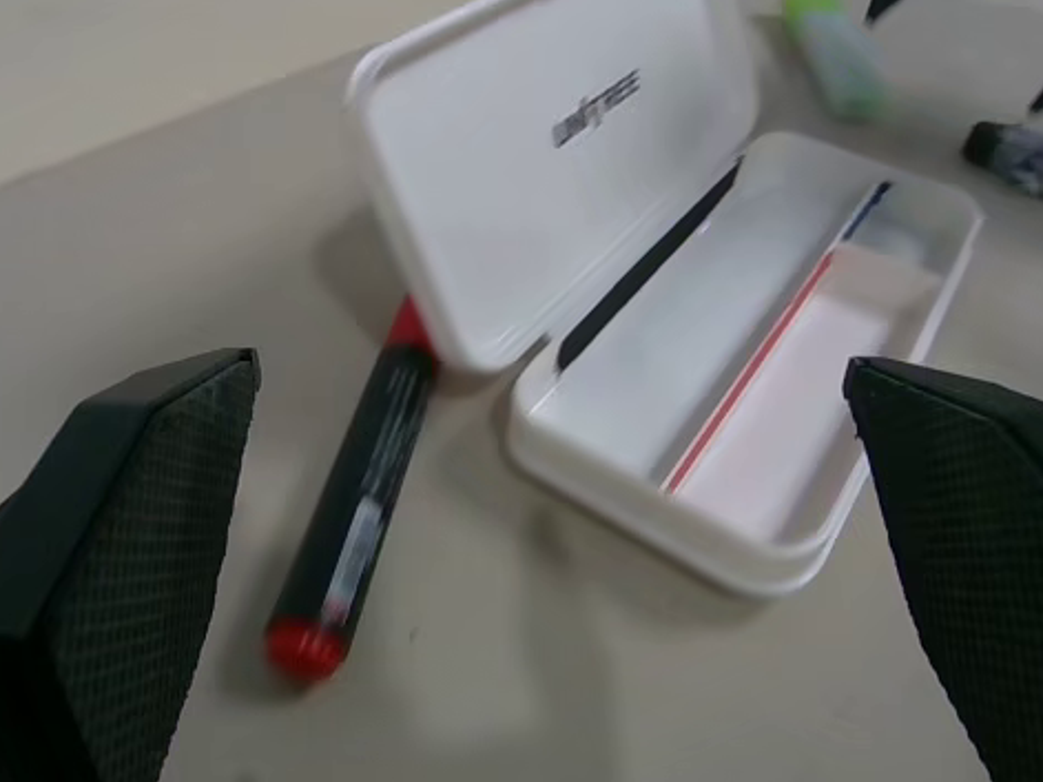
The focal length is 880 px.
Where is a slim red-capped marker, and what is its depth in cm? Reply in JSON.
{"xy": [313, 623], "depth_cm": 18.0}
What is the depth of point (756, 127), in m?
0.365
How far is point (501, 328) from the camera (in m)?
0.236
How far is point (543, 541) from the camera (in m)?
0.218
